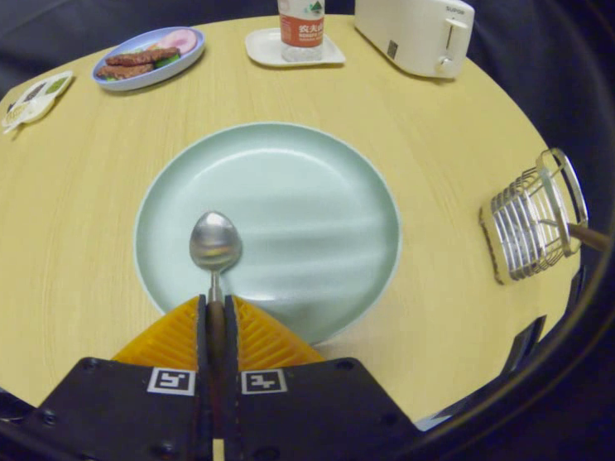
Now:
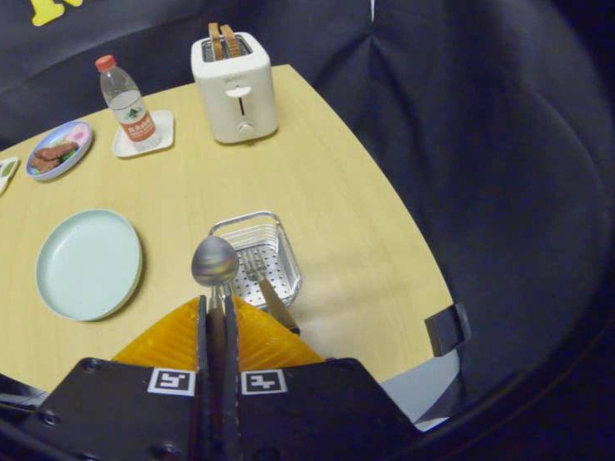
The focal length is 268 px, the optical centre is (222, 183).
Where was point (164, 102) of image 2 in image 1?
hidden
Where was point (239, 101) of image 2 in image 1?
[449, 33]
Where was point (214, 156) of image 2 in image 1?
[403, 86]
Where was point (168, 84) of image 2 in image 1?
hidden
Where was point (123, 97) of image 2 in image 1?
out of view
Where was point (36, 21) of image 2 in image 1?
out of view
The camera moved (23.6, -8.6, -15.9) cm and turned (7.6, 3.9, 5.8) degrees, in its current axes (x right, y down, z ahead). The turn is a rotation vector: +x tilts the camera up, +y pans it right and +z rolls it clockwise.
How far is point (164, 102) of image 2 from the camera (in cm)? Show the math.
Match in image 1: hidden, so can't triangulate
Estimated depth ≈ 66.1 cm
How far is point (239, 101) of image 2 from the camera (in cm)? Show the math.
Match in image 1: (449, 33)
Lens distortion: too large to triangulate
Estimated depth ≈ 39.6 cm
